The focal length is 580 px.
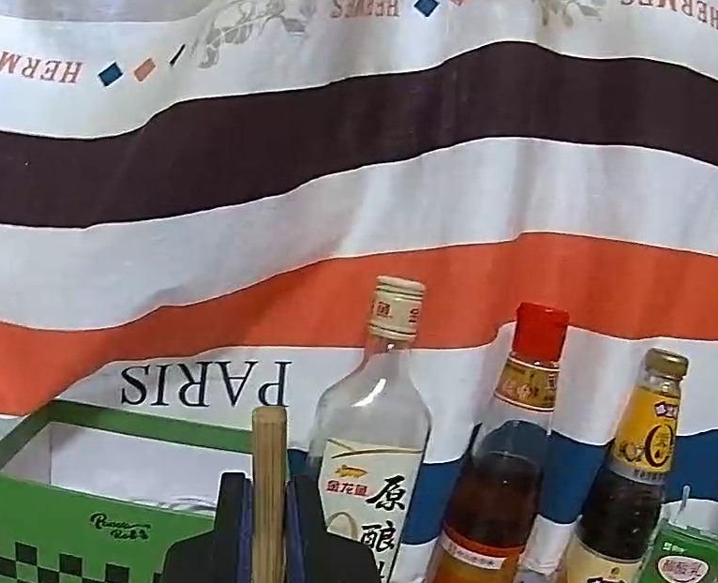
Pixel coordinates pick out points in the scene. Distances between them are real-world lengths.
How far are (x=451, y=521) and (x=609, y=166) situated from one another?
0.261 meters

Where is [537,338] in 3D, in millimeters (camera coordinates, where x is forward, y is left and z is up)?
(350, -113, -28)

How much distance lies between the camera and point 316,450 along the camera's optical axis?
1.074ft

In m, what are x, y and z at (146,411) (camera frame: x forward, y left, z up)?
(0.385, 0.151, -0.086)

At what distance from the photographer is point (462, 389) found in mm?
359

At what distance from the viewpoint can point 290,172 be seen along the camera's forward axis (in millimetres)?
331

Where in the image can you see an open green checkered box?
(67,560)

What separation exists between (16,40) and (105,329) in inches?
8.35

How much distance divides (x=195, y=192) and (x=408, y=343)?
0.148 m

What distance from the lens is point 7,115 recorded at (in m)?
0.310

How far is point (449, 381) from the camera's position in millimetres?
359

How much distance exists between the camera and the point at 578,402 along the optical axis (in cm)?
38.1

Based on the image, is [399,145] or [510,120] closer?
[510,120]

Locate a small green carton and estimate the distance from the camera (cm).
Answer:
[681, 582], 37.4 cm

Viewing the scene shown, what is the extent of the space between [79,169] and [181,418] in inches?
7.43

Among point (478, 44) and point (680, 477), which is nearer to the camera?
point (478, 44)

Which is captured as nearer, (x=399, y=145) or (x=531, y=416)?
(x=531, y=416)

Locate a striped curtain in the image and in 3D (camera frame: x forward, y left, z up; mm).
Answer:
(169, 111), at (282, 97, 97)

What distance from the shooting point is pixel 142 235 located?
0.293 m

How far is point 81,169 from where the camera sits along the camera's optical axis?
1.010ft
